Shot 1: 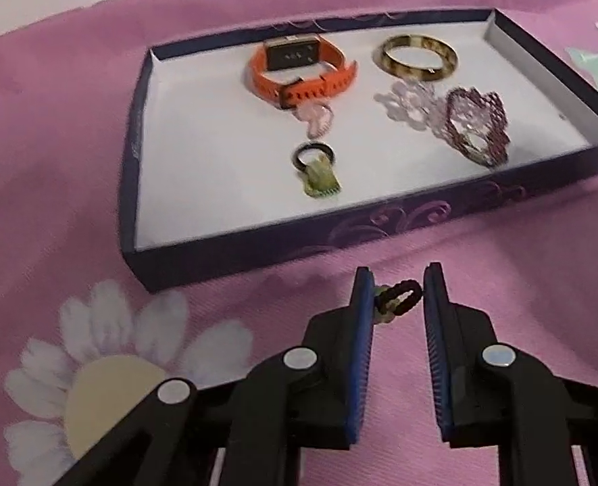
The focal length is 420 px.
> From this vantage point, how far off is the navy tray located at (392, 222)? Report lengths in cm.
19 cm
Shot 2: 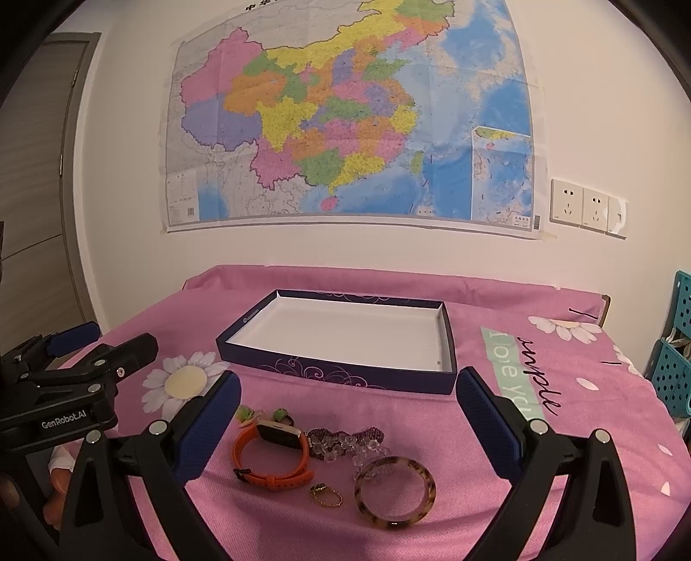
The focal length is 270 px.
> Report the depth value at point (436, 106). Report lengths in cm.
38 cm
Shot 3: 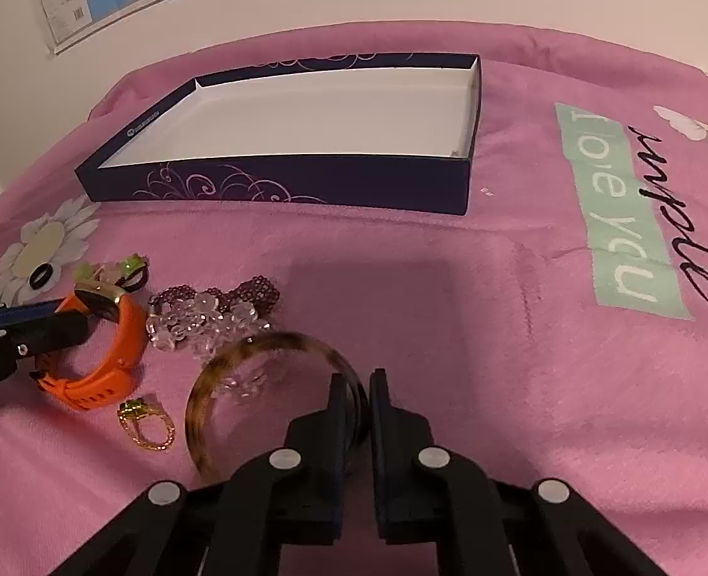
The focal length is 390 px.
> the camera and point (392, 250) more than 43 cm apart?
no
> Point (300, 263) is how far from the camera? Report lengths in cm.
18 cm
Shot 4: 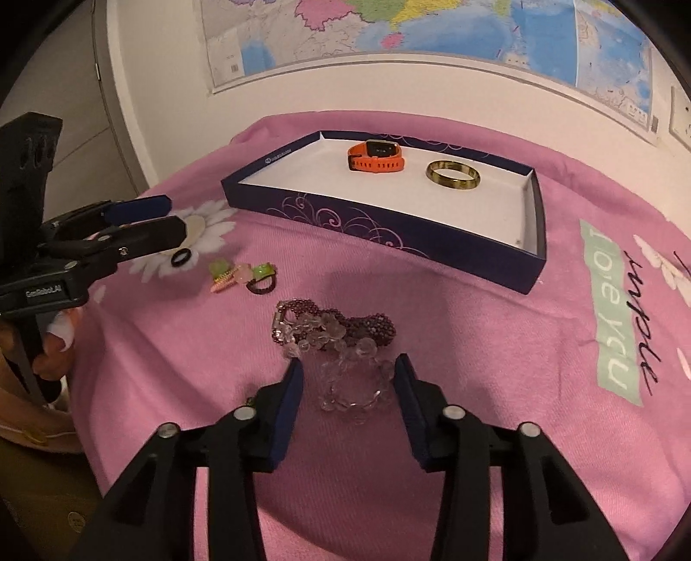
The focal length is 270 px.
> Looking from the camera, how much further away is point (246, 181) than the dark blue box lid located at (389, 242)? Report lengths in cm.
8 cm
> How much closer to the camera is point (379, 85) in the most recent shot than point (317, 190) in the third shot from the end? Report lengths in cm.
17 cm
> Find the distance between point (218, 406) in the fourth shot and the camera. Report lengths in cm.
12 cm
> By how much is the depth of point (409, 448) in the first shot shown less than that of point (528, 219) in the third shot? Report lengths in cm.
3 cm
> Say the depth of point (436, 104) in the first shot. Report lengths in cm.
26 cm
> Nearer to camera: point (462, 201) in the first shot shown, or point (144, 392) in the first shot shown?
point (144, 392) in the first shot shown
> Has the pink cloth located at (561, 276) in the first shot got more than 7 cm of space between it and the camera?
yes
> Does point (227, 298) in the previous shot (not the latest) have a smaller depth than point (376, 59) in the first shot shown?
yes
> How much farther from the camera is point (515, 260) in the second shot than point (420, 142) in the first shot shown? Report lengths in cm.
22 cm
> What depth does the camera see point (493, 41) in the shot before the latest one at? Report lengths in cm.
32 cm
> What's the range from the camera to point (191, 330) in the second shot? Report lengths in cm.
40 cm
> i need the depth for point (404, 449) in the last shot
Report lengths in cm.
10 cm
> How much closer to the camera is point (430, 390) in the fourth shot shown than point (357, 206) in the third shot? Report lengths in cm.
11 cm
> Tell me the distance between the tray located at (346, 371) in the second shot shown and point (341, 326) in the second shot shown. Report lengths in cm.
14 cm
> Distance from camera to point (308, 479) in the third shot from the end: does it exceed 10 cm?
yes
